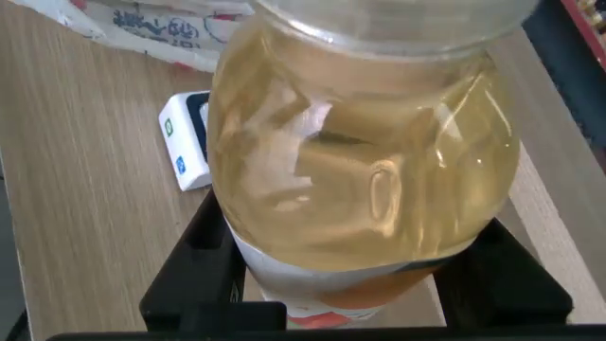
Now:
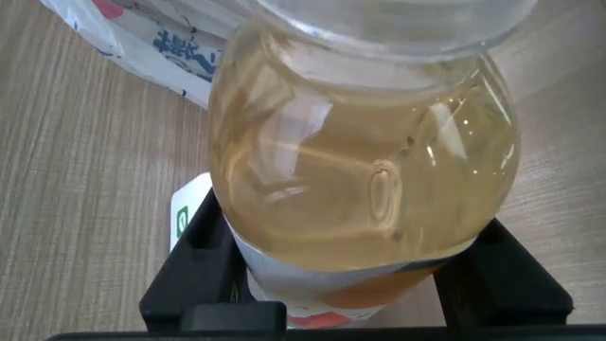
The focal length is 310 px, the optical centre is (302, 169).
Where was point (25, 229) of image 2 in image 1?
[86, 145]
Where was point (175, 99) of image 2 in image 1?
[140, 58]
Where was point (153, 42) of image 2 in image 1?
[113, 21]
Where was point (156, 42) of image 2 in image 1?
[115, 20]
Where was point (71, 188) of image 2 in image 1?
[100, 122]
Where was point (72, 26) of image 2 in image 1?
[63, 24]
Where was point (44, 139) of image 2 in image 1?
[75, 97]
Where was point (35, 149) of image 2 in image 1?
[72, 103]
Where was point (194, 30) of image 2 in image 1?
[137, 4]
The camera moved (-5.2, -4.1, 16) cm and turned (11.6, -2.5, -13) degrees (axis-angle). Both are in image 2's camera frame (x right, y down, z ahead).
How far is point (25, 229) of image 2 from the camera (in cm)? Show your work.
Same point in image 1: (86, 145)
Lens distortion: small
Corrected for the turn = (86, 145) rotated by (-11.6, 2.5, 13) degrees = (111, 162)
Shift in x = 111 - 25 = 86 px
Pixels from centre = 111 - 302 = -191 px
Depth = (focal length * move right - pixels from centre * move ahead) / shift = (310 * (-5.2) - (-191) * 16) / 86 = (-1612 - (-3056)) / 86 = 1444 / 86 = 16.8 cm
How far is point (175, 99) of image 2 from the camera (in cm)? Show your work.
Same point in image 1: (140, 58)
Lens distortion: small
Corrected for the turn = (140, 58) rotated by (-11.6, 2.5, 13) degrees = (185, 97)
Shift in x = 185 - 175 = 10 px
Pixels from centre = 185 - 302 = -117 px
Depth = (focal length * move right - pixels from centre * move ahead) / shift = (310 * (-5.2) - (-117) * 16) / 10 = (-1612 - (-1872)) / 10 = 260 / 10 = 26.0 cm
